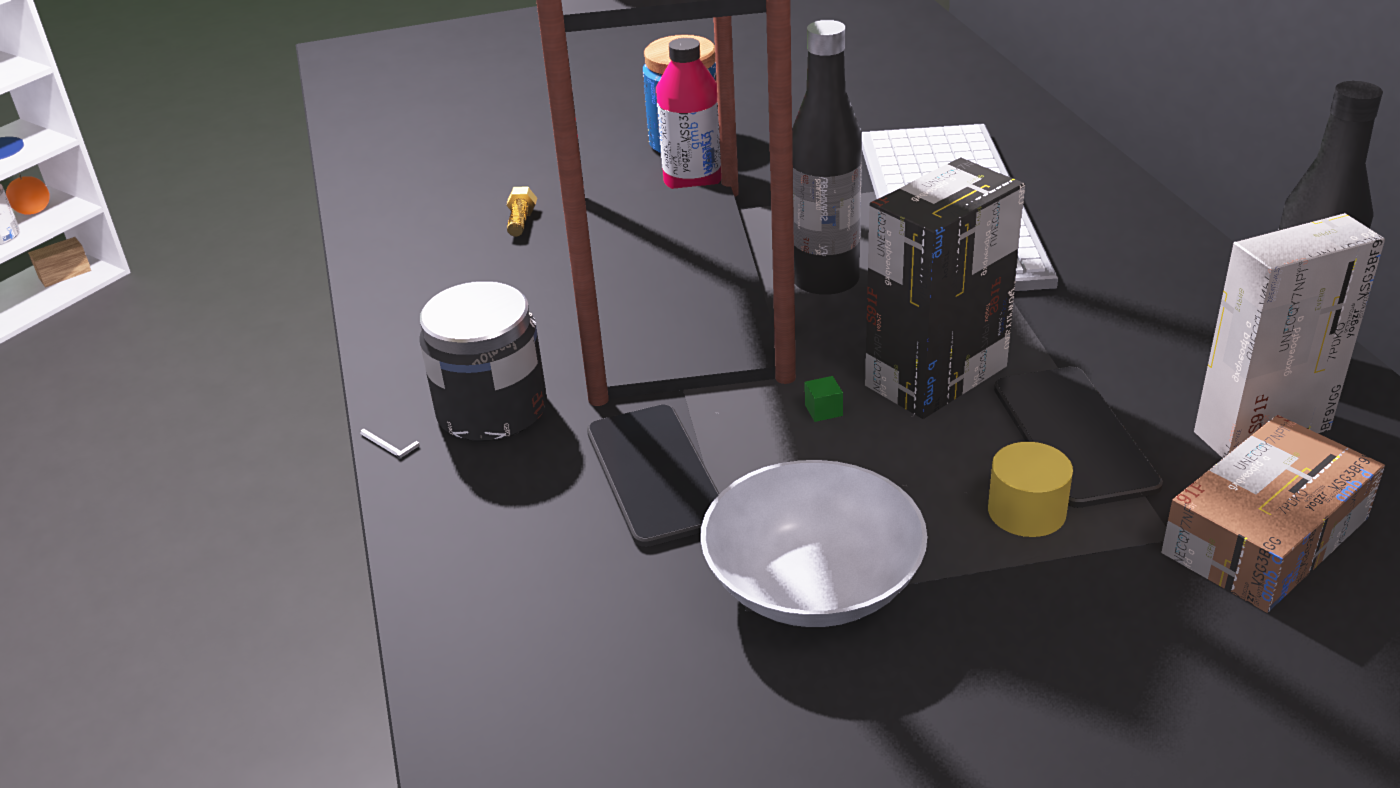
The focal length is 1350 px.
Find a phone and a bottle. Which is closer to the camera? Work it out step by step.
Phone: at (653, 473), depth ~ 98.8 cm
Bottle: at (826, 170), depth ~ 111.0 cm
Depths: 98.8 < 111.0
Closer to the camera: phone
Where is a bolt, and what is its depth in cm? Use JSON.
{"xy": [520, 209], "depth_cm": 129.7}
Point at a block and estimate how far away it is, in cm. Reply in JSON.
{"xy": [823, 398], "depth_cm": 102.8}
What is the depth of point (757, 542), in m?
0.92
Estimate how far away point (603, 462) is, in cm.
100.2
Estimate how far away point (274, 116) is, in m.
3.19
